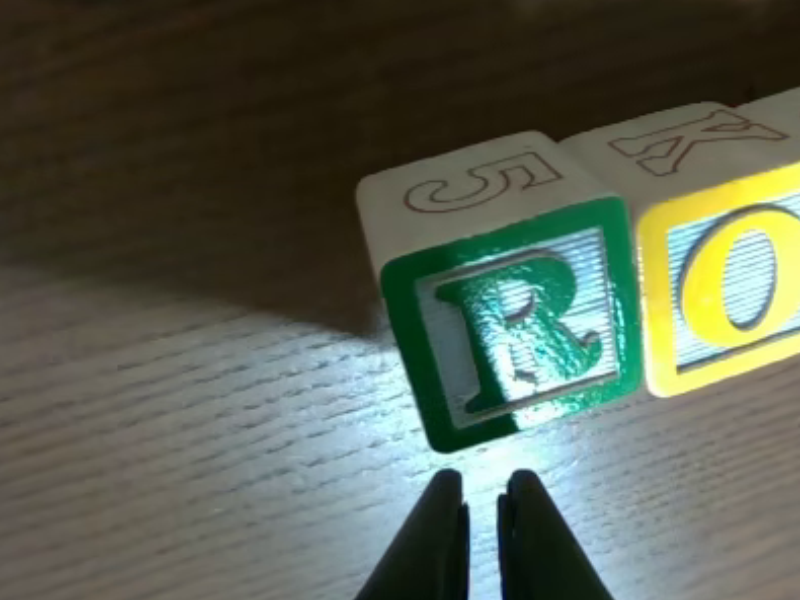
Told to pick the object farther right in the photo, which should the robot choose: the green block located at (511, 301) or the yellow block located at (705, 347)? The yellow block.
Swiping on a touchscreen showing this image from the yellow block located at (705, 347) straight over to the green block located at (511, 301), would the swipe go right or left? Left.
